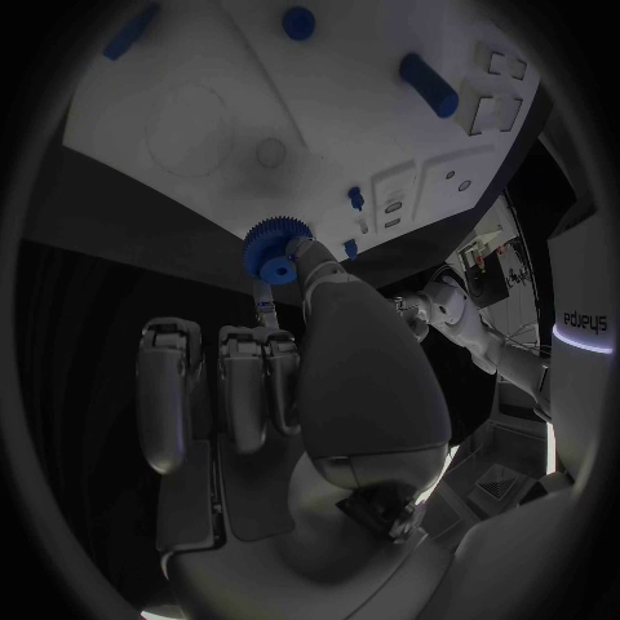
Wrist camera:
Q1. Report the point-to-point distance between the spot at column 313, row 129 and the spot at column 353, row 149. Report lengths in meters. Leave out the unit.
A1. 0.051

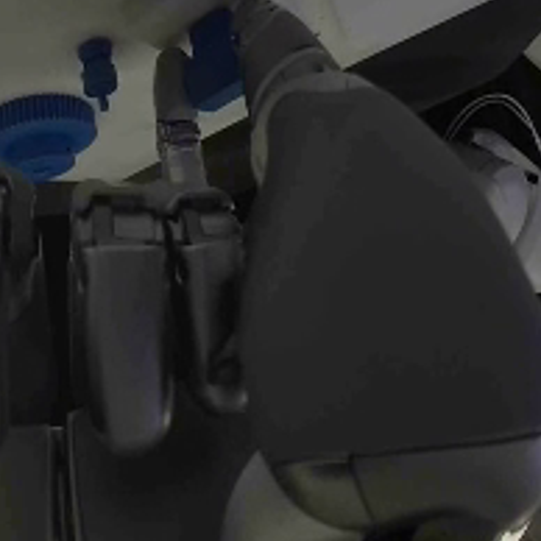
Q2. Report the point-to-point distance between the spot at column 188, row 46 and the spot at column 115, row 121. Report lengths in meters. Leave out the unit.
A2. 0.089

